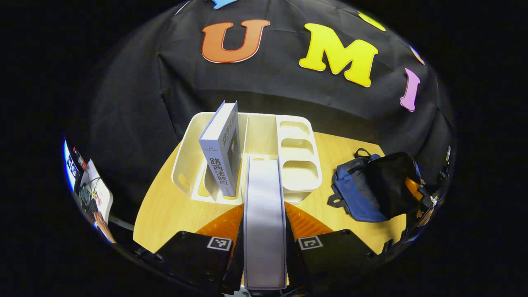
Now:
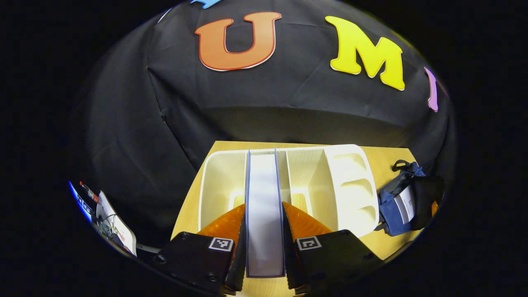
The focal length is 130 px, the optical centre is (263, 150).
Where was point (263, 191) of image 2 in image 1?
[219, 118]
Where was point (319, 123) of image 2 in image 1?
[285, 108]
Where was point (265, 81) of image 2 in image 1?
[246, 72]
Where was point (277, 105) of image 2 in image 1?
[252, 91]
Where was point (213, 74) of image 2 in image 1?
[208, 64]
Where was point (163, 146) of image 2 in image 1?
[157, 119]
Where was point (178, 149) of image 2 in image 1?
[168, 124]
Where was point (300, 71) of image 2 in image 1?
[274, 66]
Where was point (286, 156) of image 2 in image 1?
[246, 119]
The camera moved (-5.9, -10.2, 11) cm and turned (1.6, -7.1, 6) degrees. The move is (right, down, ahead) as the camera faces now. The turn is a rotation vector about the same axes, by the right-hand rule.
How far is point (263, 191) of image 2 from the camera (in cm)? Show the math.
In image 1: (219, 118)
Lens distortion: too large to triangulate
Estimated depth ≈ 12.8 cm
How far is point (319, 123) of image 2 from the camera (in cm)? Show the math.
In image 1: (285, 108)
Lens distortion: too large to triangulate
Estimated depth ≈ 44.7 cm
